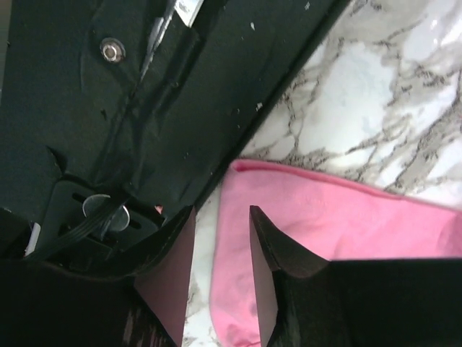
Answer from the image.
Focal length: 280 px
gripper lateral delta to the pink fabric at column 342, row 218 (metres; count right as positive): +0.074
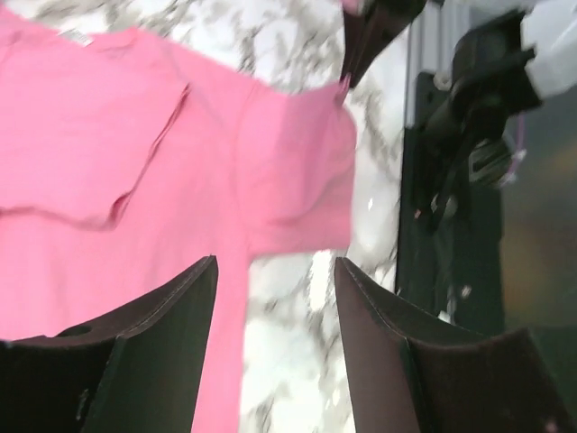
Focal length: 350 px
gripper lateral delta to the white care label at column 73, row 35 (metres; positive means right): -0.226
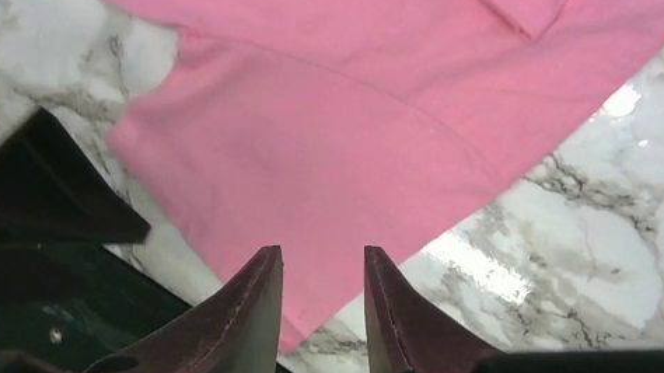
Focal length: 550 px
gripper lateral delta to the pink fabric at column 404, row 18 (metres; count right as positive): +0.041
